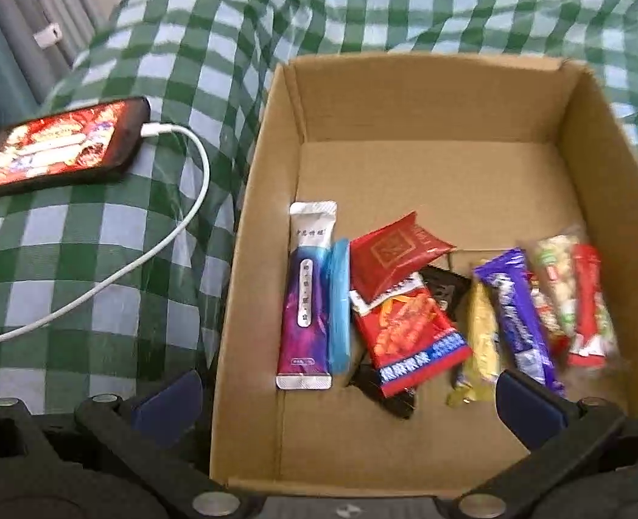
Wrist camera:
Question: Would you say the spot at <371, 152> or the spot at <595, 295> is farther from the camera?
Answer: The spot at <371, 152>.

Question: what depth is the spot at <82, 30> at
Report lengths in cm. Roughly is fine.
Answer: 78 cm.

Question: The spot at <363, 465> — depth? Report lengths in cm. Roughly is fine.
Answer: 28 cm.

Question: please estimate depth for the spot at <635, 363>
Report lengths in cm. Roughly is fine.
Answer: 26 cm.

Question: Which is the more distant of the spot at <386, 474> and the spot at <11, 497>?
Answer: The spot at <386, 474>.

